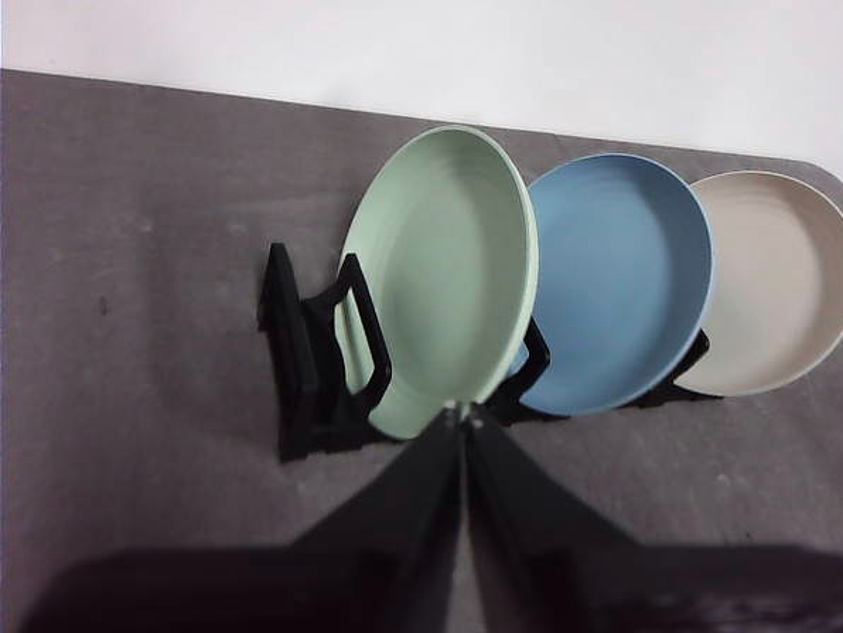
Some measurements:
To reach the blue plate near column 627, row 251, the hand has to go right.
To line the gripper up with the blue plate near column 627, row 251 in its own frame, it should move 12.1 centimetres right and 6.5 centimetres down.
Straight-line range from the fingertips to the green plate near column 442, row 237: 30.7 centimetres.
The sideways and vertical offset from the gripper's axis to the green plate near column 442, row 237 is 1.4 centimetres left and 4.4 centimetres down.
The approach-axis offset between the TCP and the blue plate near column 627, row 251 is 34.0 centimetres.
